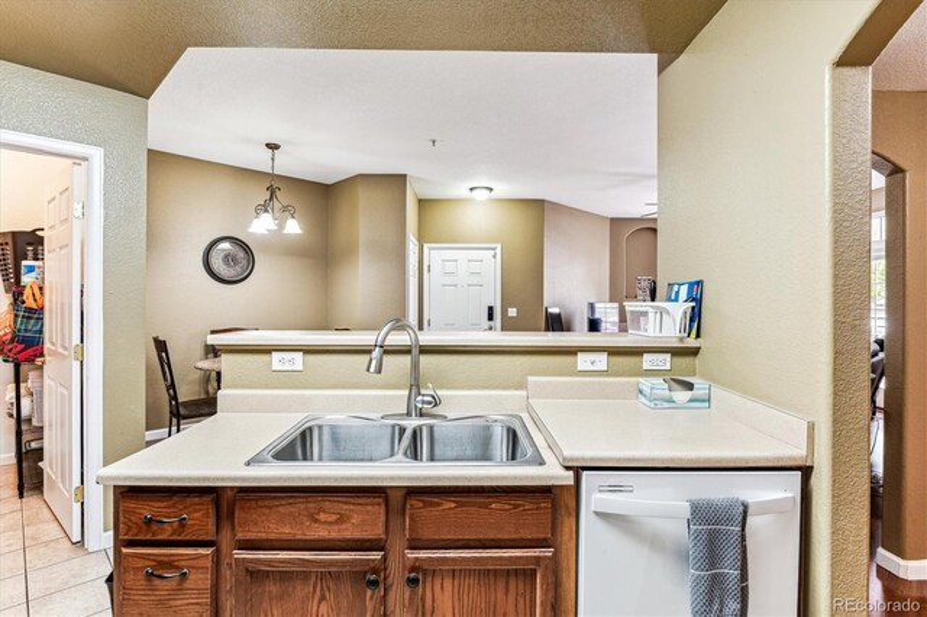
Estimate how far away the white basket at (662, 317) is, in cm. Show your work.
Edges: (626, 318), (690, 318)
Actual span ≈ 25.8 cm
Apparent span = 690 - 626 = 64 px
Focal length ≈ 470 px
Depth = focal length * actual span / apparent span = 470 * 25.8 / 64 = 189.5 cm
